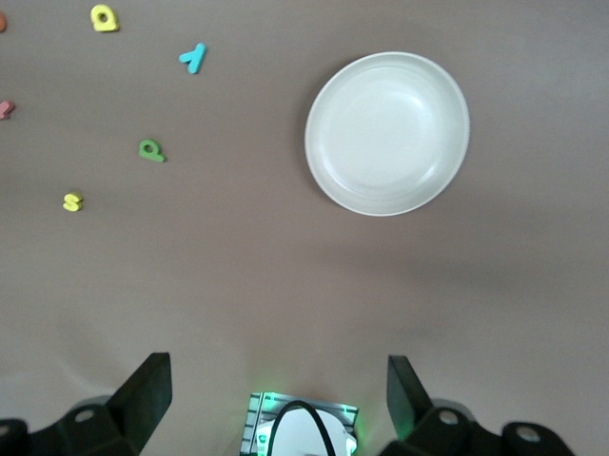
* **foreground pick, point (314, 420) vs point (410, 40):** Point (410, 40).
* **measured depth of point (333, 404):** 66.0 centimeters.
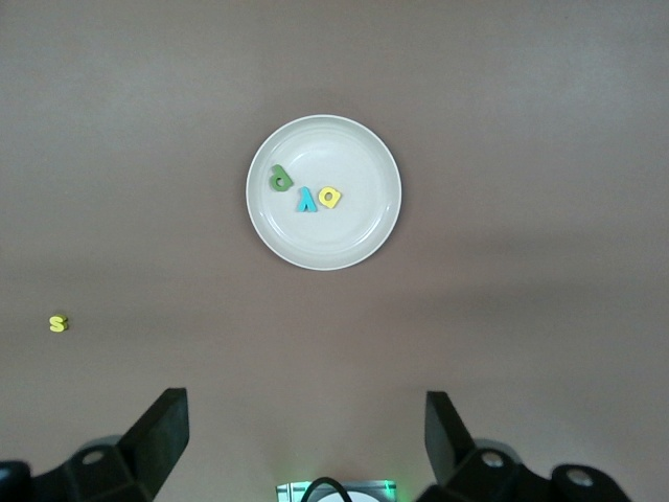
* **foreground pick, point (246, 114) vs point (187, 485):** Point (246, 114).
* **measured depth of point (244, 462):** 65.3 centimeters.
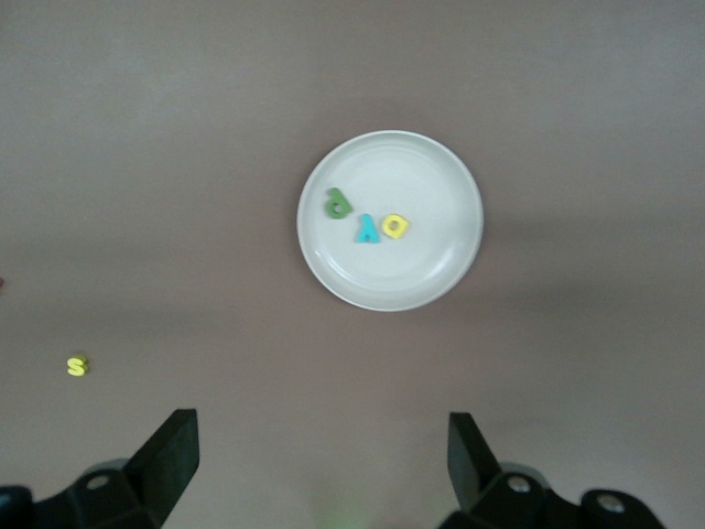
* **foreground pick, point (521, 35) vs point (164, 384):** Point (521, 35).
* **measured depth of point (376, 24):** 42.7 centimeters.
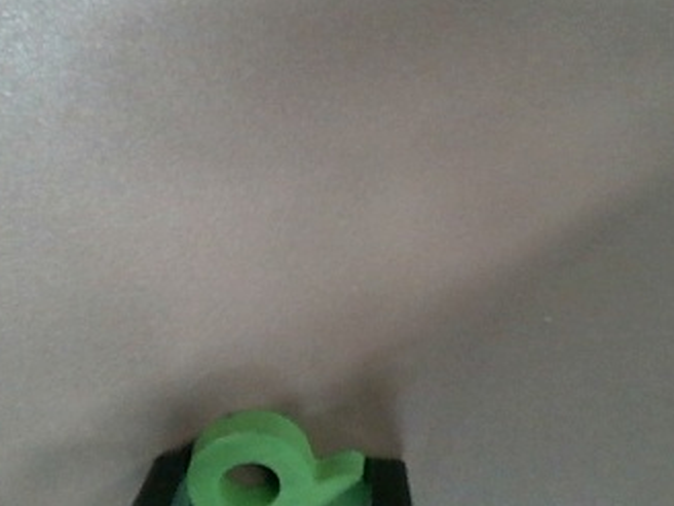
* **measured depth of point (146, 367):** 15.2 centimeters.
